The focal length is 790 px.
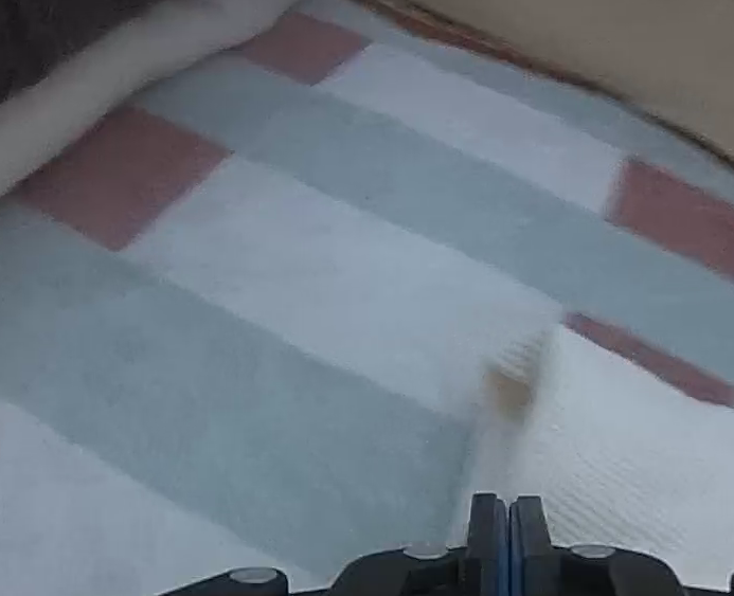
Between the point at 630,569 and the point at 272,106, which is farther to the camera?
the point at 272,106

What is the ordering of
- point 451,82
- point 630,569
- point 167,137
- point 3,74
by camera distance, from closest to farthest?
point 630,569, point 3,74, point 167,137, point 451,82

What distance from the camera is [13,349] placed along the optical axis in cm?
23.0

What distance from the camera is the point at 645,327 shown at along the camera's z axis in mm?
307

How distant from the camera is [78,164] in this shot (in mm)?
291

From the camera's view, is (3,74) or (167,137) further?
(167,137)

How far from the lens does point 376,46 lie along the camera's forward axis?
0.411 m

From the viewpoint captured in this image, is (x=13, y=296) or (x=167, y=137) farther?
(x=167, y=137)

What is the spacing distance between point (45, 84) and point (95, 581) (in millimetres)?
155

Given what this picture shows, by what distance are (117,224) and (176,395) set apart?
7.8cm

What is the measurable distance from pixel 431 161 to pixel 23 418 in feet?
0.687

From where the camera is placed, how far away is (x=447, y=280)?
0.299m

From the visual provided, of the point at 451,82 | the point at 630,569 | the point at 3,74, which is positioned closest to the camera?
the point at 630,569

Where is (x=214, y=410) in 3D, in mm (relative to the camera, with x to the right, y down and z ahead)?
(-47, 33, 235)

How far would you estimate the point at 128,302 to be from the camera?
0.255 meters

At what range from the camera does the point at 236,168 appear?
1.032 ft

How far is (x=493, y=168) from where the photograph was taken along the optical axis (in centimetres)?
35.5

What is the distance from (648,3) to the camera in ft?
1.170

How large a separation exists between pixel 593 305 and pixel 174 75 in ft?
0.698

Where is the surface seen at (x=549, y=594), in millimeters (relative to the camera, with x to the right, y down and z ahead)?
(24, 41, 101)

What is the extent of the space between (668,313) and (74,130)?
25.1 cm

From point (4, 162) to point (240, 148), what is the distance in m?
0.110

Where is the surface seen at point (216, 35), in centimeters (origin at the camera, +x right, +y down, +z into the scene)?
(-7.2, -12.1, 34.7)
